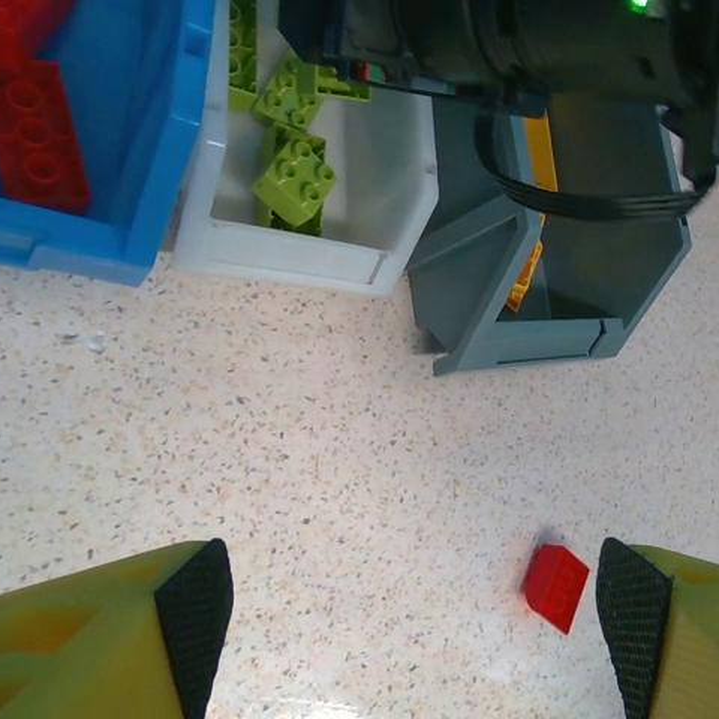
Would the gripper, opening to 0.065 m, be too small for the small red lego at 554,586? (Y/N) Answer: N.
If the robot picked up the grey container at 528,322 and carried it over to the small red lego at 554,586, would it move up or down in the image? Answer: Down.
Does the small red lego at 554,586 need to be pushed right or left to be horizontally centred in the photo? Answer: Left.
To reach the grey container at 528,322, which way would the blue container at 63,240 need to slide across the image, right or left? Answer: Right.
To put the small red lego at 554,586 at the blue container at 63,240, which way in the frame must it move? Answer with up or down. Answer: Up.
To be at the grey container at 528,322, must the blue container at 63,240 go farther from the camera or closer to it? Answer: Farther.
